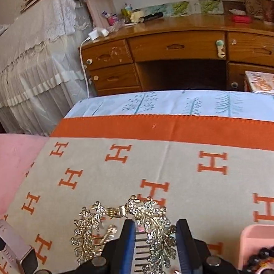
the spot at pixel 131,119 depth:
16.8 inches
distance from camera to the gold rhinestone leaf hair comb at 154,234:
4.4 inches
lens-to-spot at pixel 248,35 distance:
25.7 inches
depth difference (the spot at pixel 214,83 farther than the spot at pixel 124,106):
18.8 inches
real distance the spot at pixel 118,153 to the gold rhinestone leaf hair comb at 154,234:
10.0 inches
